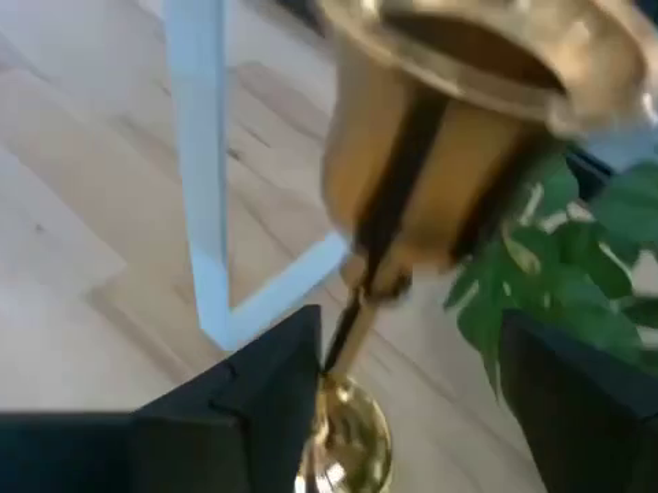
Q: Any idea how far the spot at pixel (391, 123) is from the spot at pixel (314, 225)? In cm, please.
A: 16.0 cm
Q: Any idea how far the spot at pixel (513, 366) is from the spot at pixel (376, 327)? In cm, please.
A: 11.3 cm
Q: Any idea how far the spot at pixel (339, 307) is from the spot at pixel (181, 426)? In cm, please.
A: 15.9 cm
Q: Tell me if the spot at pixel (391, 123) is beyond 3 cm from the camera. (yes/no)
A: yes
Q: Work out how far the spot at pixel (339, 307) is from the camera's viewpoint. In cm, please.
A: 20.3 cm
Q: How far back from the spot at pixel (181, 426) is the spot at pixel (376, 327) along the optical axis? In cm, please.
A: 15.4 cm
